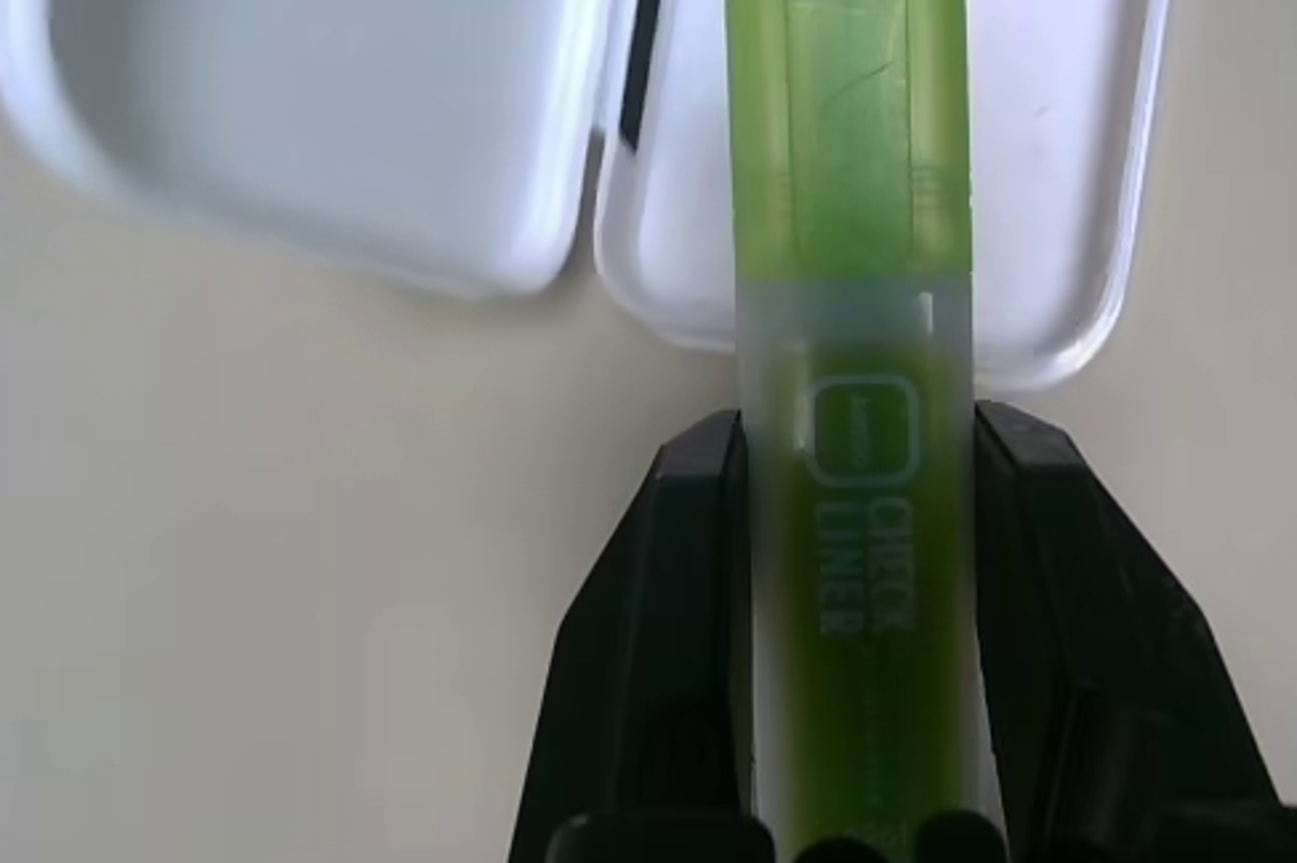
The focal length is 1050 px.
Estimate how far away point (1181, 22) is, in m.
0.169
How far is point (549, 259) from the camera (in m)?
0.172
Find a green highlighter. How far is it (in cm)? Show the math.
Position in the image: (845, 35)
Edges: (744, 409), (970, 402)
Size in pixels = sqrt((970 - 744)^2 + (409 - 402)^2) = 226 px
Real size: about 2.4 cm
Distance = focal length * real size / size in pixels = 1050 * 2.4 / 226 = 11.2 cm
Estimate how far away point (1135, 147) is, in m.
0.166
